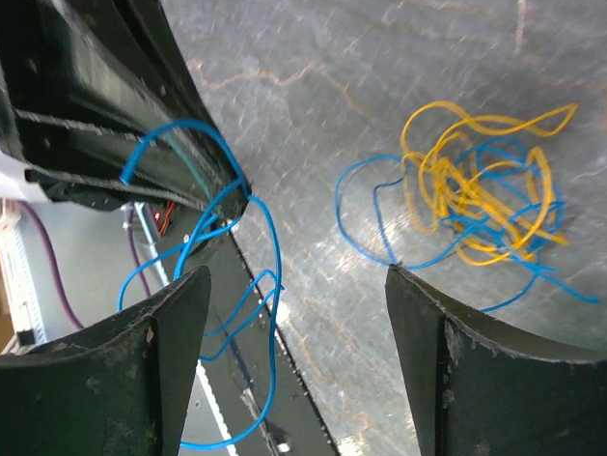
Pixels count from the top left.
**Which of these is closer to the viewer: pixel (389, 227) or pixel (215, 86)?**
pixel (389, 227)

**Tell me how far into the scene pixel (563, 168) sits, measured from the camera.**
238 mm

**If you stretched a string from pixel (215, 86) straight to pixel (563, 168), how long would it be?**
345 mm

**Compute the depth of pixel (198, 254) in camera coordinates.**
427 mm

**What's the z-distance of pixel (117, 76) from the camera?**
116 mm

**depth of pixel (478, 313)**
96 mm

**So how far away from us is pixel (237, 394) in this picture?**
387 mm

